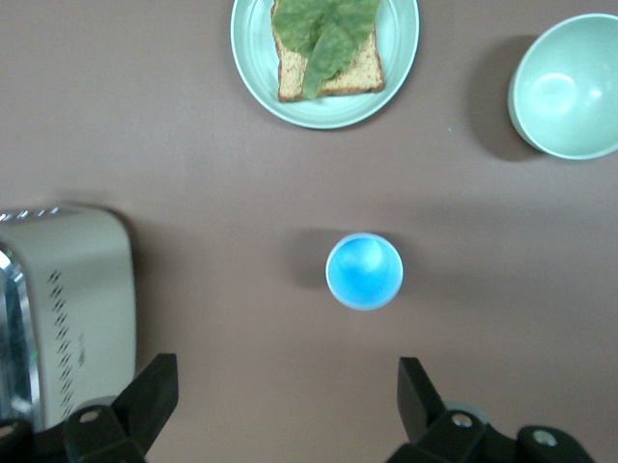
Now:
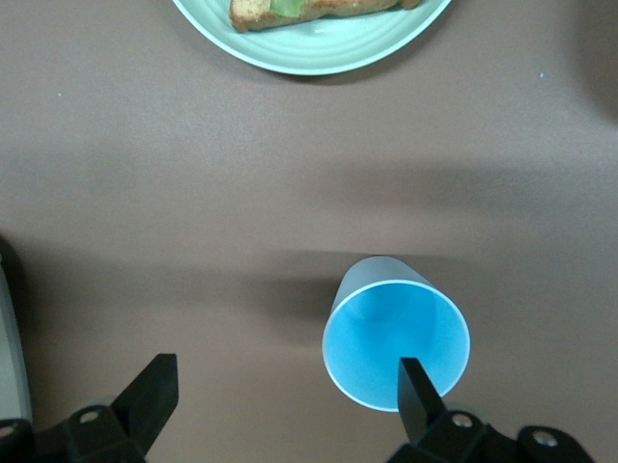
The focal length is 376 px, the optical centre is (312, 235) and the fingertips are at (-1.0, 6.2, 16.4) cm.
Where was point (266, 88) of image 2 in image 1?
[294, 133]
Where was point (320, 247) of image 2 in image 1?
[323, 227]
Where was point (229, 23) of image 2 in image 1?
[276, 98]
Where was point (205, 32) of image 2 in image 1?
[261, 101]
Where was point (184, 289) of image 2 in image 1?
[239, 252]
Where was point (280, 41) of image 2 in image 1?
[303, 108]
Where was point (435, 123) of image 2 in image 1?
[391, 156]
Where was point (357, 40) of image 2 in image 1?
[347, 108]
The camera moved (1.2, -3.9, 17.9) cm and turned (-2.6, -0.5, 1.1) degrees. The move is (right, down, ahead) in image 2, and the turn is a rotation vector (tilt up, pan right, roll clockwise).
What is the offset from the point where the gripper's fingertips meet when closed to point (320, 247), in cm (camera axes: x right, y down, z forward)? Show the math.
In image 1: (323, 227)
Lens distortion: small
With the camera's turn undone = (323, 227) rotated by (2.6, 0.5, -1.1) degrees = (326, 210)
Parallax in y = 210 - 247 = -37 px
Pixels from centre = 210 - 235 = -25 px
Depth = (focal length * move down - pixels from centre * move ahead) / parallax = (376 * (-3.9) - (-25) * 17.9) / (-37) = (-1466.4 - (-447.5)) / (-37) = -1018.9 / (-37) = 27.5 cm
Right of the camera = (x - centre x) * depth / focal length = (320 - 312) * 27.5 / 376 = 0.6 cm
Down from the camera = (y - centre y) * depth / focal length = (247 - 235) * 27.5 / 376 = 0.9 cm
Offset = (right, down, depth) - fingertips = (0.6, 0.9, 27.5) - (-1.0, 6.2, 16.4) = (1.6, -5.3, 11.1) cm
Would the fingertips close on that exact spot? no
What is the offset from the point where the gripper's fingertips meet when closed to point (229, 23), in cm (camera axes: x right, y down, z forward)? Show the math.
In image 1: (276, 98)
Lens distortion: small
With the camera's turn undone = (276, 98) rotated by (2.6, 0.5, -1.1) degrees = (276, 79)
Parallax in y = 79 - 23 = 56 px
Pixels from centre = 79 - 235 = -156 px
Depth = (focal length * move down - pixels from centre * move ahead) / parallax = (376 * (-3.9) - (-156) * 17.9) / 56 = (-1466.4 - (-2792.4)) / 56 = 1326 / 56 = 23.7 cm
Right of the camera ~ -5.3 cm
Down from the camera ~ -13.6 cm
Offset = (right, down, depth) - fingertips = (-5.3, -13.6, 23.7) - (-1.0, 6.2, 16.4) = (-4.3, -19.8, 7.3) cm
Would the fingertips close on that exact spot? no
